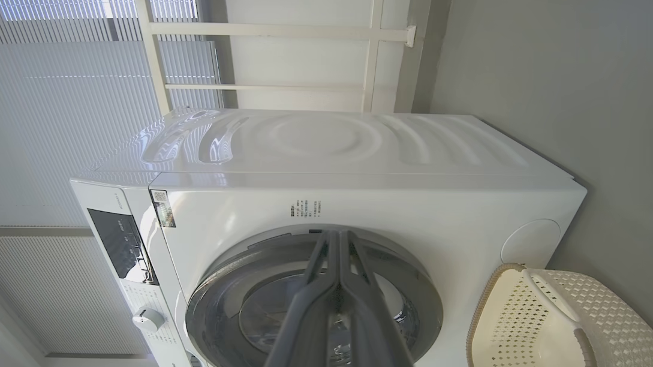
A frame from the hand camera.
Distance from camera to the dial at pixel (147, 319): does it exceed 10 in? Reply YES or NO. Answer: YES
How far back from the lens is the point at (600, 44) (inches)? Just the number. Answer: 16.8
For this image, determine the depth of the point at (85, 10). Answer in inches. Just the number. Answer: 36.9
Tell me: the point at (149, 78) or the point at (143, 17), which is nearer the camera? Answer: point at (143, 17)
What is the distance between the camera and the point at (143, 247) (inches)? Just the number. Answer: 18.5
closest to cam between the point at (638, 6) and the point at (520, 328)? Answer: point at (638, 6)
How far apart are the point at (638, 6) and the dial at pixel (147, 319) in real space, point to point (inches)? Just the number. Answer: 36.0
